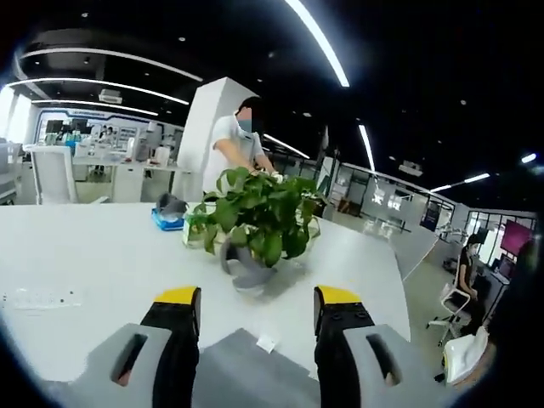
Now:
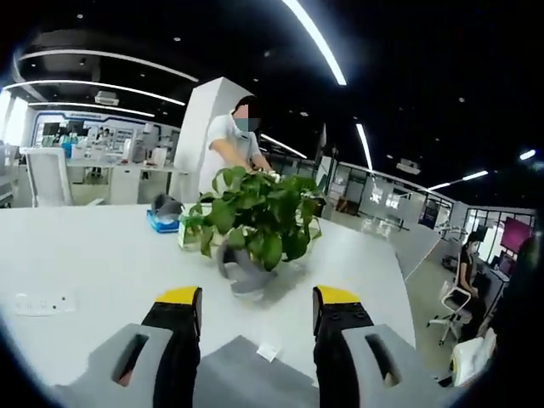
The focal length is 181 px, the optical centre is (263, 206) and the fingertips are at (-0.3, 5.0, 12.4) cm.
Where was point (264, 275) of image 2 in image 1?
[265, 272]
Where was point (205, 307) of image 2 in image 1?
[204, 305]
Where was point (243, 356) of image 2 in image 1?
[244, 347]
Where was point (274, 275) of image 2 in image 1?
[274, 272]
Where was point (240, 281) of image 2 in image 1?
[241, 277]
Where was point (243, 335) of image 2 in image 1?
[244, 327]
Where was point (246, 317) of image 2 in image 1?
[248, 312]
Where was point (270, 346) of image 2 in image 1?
[269, 338]
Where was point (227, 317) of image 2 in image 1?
[229, 311]
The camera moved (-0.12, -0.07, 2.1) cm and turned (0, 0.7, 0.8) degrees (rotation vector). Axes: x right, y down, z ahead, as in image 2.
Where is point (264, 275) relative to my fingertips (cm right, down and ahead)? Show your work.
Match in image 1: (265, 272)
Lens distortion: small
Corrected for the turn = (265, 272) rotated by (0, -0.7, -0.8) degrees = (264, 272)
Shift in y = 272 - 275 = -3 px, too small to triangulate
Depth by eye ≈ 34.9 cm
Right of the camera ≈ 0.2 cm
Down from the camera ≈ 14.0 cm
Offset = (right, down, depth) - fingertips = (0.2, 14.0, 34.9) - (-0.3, 5.0, 12.4) = (0.5, 9.0, 22.5) cm
If I closed now, would that point be between the fingertips? no
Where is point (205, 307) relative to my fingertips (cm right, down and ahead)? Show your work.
Match in image 1: (204, 305)
Lens distortion: too large to triangulate
Depth by eye ≈ 31.2 cm
Right of the camera ≈ -11.9 cm
Down from the camera ≈ 20.4 cm
Offset = (right, down, depth) - fingertips = (-11.9, 20.4, 31.2) - (-0.3, 5.0, 12.4) = (-11.6, 15.4, 18.8) cm
If I closed now, would that point be between the fingertips? no
